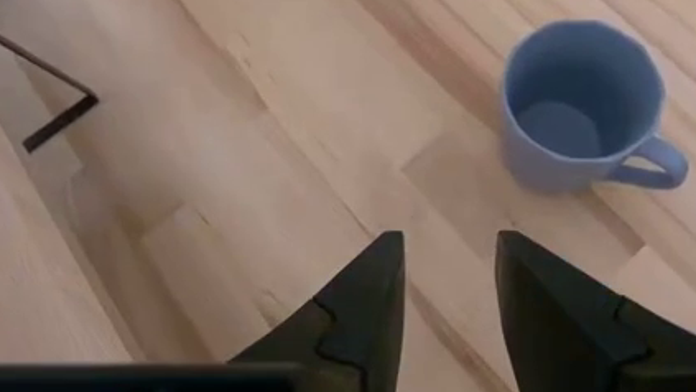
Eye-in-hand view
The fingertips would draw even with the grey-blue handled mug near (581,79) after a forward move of 0.253 m.
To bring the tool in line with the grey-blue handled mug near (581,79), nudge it right.
